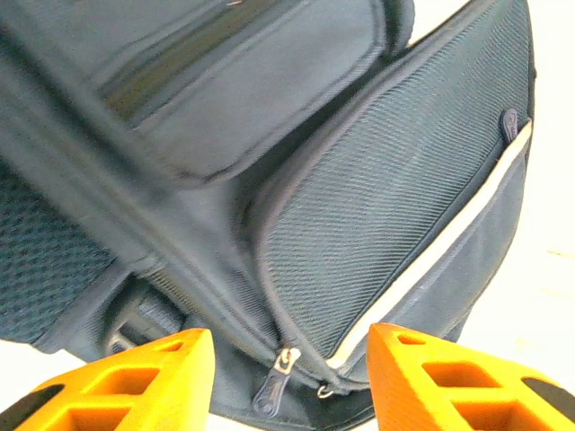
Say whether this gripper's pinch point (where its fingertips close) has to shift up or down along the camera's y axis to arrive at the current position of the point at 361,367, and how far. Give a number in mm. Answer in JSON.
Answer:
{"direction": "down", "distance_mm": 48}

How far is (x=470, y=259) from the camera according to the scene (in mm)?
230

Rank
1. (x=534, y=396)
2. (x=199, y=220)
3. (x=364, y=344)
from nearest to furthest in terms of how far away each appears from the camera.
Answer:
1. (x=534, y=396)
2. (x=199, y=220)
3. (x=364, y=344)

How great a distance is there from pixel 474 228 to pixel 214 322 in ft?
0.560

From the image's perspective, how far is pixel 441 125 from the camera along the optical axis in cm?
18.2

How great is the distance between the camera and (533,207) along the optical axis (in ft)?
1.675

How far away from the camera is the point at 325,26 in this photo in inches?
5.16

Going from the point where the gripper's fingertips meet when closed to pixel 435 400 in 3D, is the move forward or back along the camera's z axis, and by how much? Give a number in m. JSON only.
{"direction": "back", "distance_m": 0.035}

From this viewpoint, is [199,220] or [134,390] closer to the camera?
[134,390]

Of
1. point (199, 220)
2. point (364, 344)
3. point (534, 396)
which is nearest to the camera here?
point (534, 396)

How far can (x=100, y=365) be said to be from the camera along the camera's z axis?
7.2 cm

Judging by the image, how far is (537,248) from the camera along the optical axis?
0.567 metres

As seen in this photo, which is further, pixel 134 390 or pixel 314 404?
pixel 314 404

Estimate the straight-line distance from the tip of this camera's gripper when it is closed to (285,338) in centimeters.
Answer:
6.8

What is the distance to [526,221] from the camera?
1.662 ft

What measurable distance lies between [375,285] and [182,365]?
12.8cm

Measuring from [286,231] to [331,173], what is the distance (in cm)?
3.0

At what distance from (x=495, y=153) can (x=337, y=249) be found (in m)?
0.142

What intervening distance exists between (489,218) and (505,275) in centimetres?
34.3

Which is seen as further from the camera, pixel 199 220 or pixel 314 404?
pixel 314 404

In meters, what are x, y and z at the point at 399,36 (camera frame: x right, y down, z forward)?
(0.049, -0.076, 0.149)

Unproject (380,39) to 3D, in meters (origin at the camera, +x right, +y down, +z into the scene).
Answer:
(0.039, -0.072, 0.143)

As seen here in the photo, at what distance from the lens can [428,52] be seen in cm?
16.1

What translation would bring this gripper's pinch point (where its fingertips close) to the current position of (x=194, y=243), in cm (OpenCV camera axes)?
(-3.5, -2.4, 3.6)

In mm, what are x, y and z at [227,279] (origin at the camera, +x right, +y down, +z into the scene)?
(-22, 25, 140)

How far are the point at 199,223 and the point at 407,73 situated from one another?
0.364 feet

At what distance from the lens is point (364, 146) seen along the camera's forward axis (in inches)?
5.95
